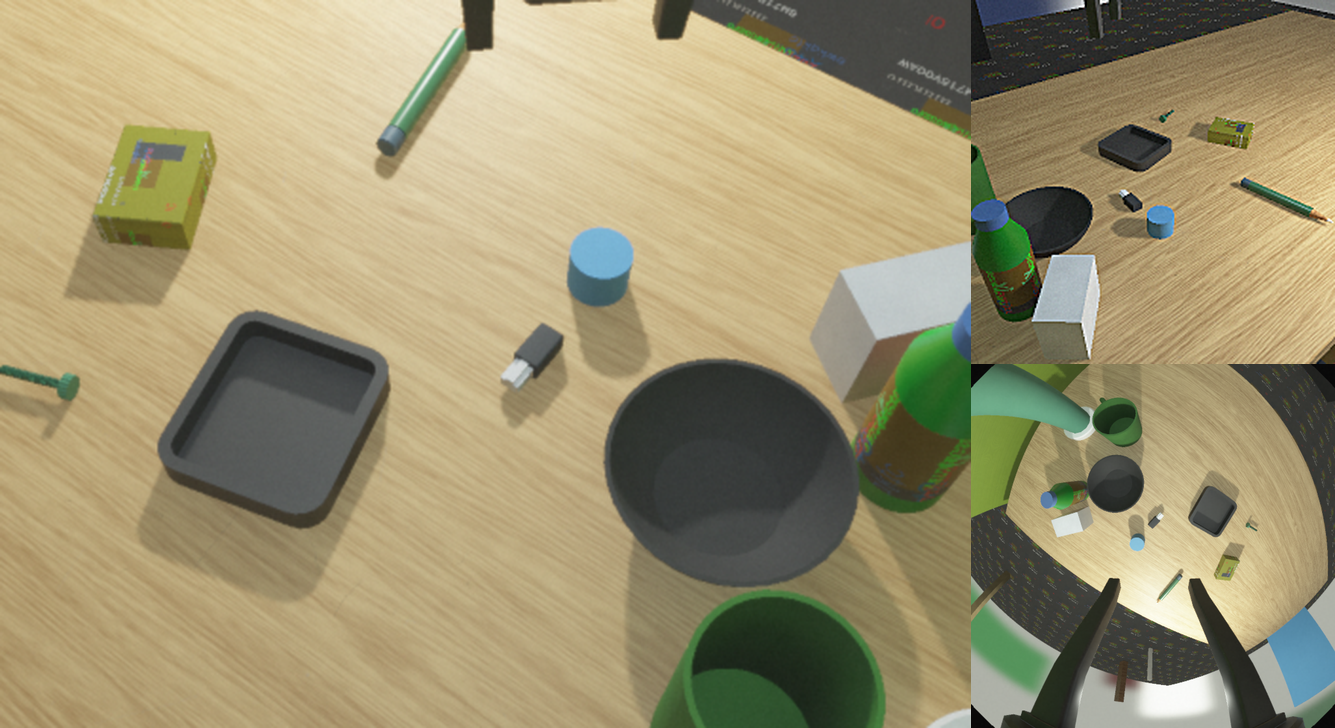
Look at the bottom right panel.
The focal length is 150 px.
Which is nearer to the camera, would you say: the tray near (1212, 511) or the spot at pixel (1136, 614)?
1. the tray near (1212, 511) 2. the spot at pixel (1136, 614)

1

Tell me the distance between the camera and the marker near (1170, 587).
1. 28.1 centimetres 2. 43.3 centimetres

2

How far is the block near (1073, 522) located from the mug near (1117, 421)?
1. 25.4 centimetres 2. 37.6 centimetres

1

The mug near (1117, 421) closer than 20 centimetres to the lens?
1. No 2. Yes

1

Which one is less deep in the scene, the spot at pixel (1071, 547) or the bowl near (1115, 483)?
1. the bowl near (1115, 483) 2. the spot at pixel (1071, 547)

1

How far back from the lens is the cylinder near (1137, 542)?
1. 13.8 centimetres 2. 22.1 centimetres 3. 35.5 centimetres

3

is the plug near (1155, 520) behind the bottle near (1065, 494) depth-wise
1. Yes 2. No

1

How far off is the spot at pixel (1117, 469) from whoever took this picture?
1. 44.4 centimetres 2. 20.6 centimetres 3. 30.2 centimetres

3

